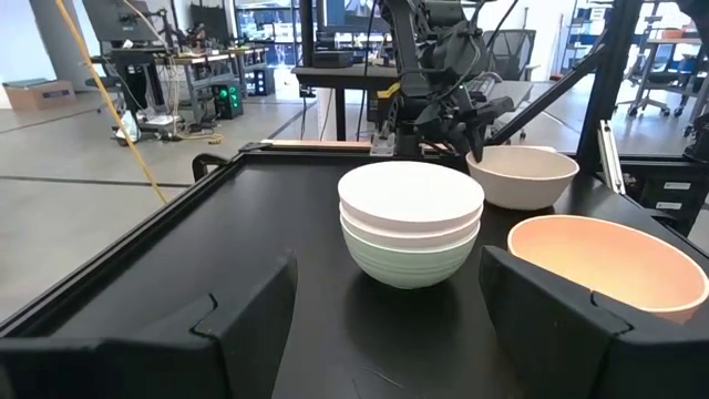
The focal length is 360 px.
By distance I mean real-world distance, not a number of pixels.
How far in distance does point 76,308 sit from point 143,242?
12.9 cm

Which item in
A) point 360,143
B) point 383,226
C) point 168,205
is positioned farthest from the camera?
point 360,143

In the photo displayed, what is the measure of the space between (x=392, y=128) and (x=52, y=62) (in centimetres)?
677.4

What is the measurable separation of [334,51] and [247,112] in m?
4.337

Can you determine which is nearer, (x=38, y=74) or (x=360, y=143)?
(x=360, y=143)

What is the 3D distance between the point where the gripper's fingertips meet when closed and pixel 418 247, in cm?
22.0

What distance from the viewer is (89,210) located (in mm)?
2537

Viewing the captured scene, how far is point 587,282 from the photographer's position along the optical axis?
0.376 metres

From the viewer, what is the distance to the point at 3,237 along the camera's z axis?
7.223 feet

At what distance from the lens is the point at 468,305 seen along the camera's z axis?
0.371 m

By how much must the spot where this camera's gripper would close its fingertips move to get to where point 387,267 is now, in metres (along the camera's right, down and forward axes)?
(0.018, 0.043, 0.233)

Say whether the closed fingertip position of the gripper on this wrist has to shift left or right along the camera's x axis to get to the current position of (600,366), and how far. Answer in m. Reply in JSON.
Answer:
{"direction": "right", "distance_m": 0.032}

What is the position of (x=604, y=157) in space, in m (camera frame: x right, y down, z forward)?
(0.462, -0.084, 0.664)

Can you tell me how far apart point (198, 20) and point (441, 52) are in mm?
5204

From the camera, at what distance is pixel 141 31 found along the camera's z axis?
3.711 metres

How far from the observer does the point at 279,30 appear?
529.2 cm

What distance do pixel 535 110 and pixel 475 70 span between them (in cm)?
25.5

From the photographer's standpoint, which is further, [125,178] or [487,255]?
[125,178]

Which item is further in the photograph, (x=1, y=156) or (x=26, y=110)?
(x=26, y=110)

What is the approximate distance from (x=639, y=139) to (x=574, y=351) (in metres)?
4.146

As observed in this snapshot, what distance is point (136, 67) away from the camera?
3998 mm

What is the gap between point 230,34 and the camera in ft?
16.332

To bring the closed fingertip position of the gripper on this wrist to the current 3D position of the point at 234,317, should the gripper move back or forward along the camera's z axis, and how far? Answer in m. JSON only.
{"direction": "back", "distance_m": 0.045}

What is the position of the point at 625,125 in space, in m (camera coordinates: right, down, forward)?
(2.797, -0.801, 3.699)

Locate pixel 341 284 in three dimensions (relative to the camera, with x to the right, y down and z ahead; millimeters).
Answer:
(-18, 92, 406)

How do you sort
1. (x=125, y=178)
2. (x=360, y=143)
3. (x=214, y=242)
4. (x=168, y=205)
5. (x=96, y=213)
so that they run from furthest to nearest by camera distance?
(x=125, y=178), (x=96, y=213), (x=360, y=143), (x=168, y=205), (x=214, y=242)

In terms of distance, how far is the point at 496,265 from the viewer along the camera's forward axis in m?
0.095
